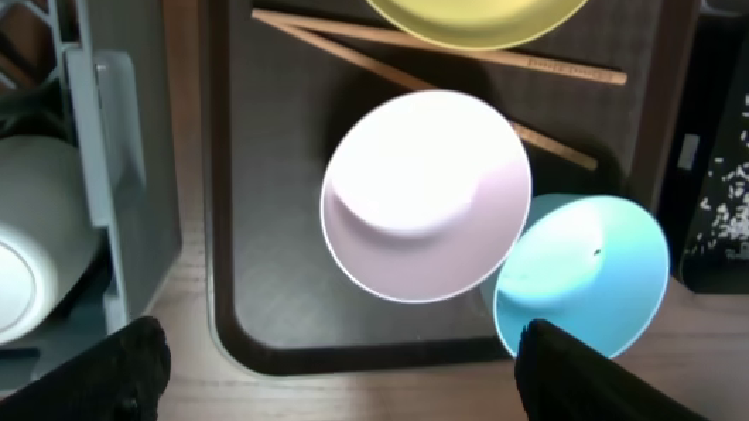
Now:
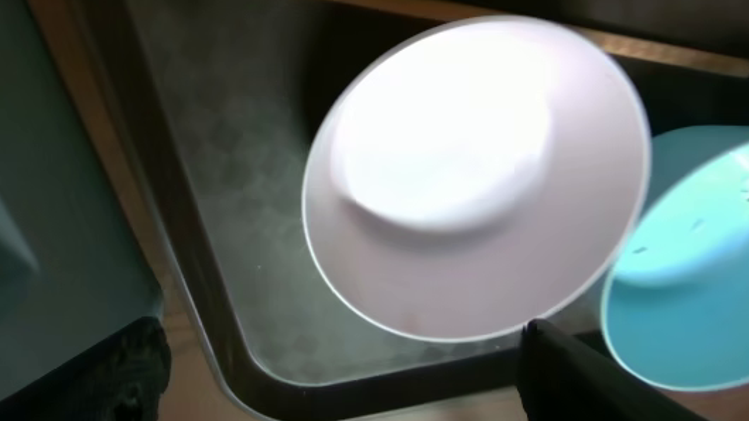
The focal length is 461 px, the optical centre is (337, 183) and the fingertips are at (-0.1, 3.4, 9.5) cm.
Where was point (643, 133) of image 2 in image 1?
[529, 191]
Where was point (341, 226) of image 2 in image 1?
[333, 215]
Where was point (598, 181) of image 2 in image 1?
[499, 216]
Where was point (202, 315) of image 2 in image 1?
[215, 271]
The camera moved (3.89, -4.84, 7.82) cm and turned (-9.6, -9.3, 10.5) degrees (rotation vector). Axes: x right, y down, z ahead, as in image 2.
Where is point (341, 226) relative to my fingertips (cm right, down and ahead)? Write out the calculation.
In image 1: (333, 215)
Lens distortion: small
With the camera's turn undone = (333, 215) rotated by (9.6, 9.3, -10.5) degrees = (407, 131)
Shift in y = 131 - 226 = -95 px
Pixels from centre = 131 - 183 = -52 px
Depth = (focal length · move down - pixels from centre · move ahead) / shift = (461 · (-4.84) - (-52) · 7.82) / (-95) = (-2231.24 - (-406.64)) / (-95) = -1824.6 / (-95) = 19.2 cm
Right of the camera = (x - centre x) · depth / focal length = (341 - 337) · 19.2 / 461 = 0.2 cm
Down from the camera = (y - centre y) · depth / focal length = (226 - 183) · 19.2 / 461 = 1.8 cm
From the fingertips = (right, down, depth) - fingertips = (0.2, 1.8, 19.2) - (-0.1, 3.4, 9.5) = (0.3, -1.6, 9.7) cm
Between the fingers? no
